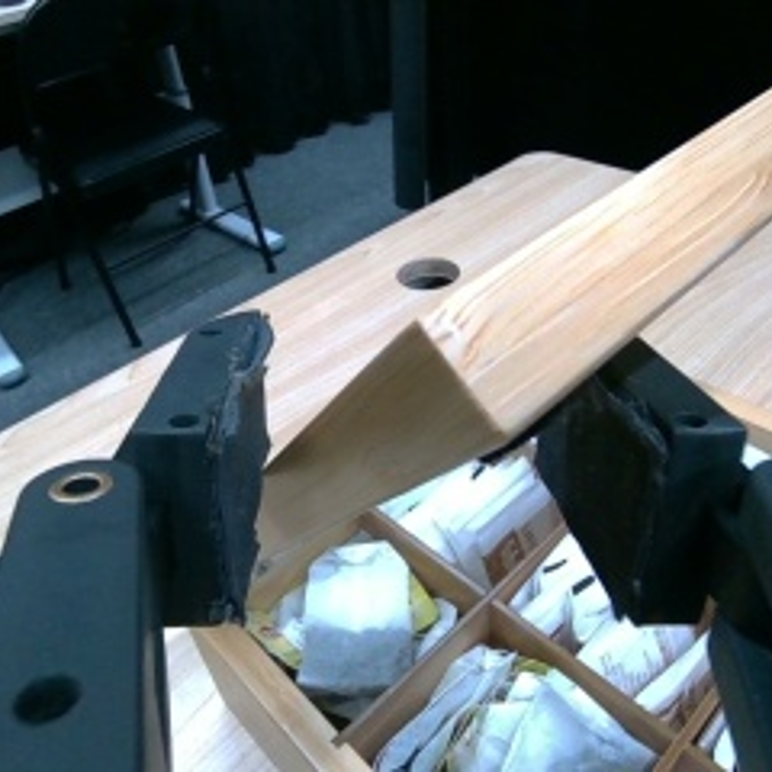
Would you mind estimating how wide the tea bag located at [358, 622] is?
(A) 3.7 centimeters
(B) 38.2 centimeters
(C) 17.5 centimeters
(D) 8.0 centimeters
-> (A)
